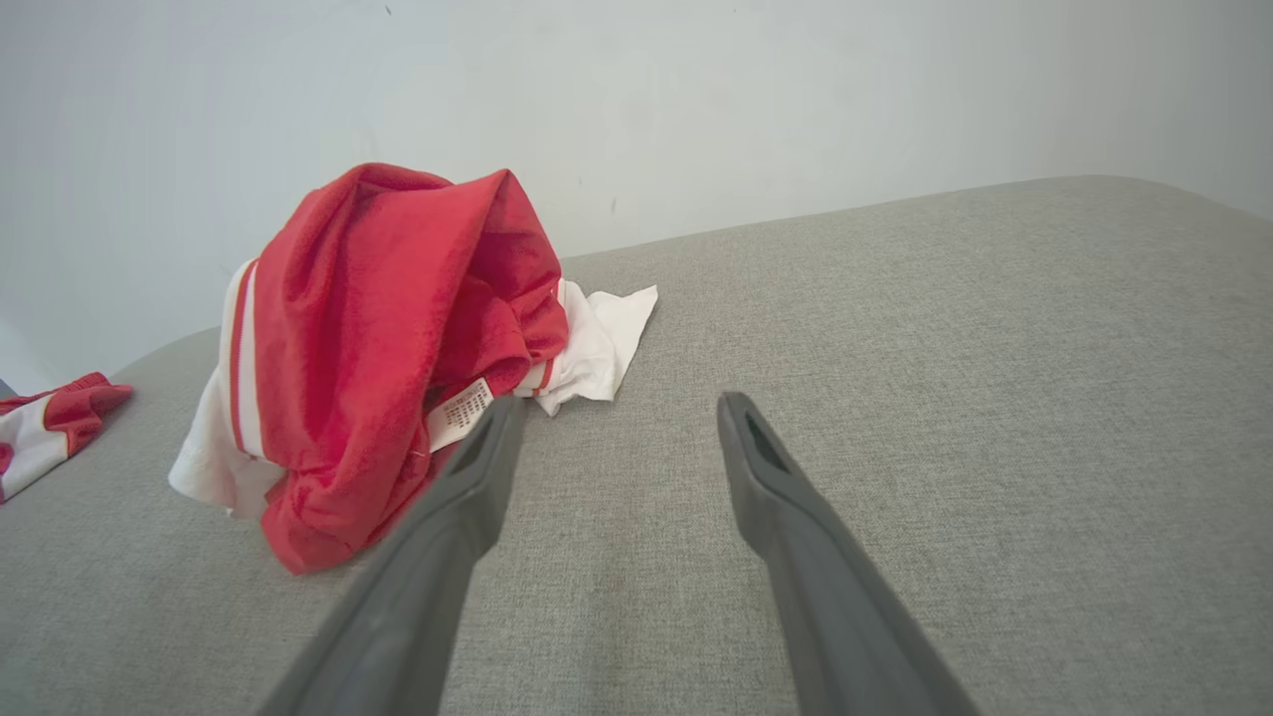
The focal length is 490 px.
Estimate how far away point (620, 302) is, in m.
0.31
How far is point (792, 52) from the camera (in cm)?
49.4
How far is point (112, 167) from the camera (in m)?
0.62
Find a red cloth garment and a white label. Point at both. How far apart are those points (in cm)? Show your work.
Red cloth garment: pixel (391, 304), depth ~ 19.8 cm
White label: pixel (453, 419), depth ~ 21.1 cm
Offset across the image ~ 5.2 cm
Depth offset = 21.1 - 19.8 = 1.3 cm
Total distance = sqrt(offset across the image**2 + depth offset**2) = sqrt(5.2**2 + 1.3**2) = 5.4 cm
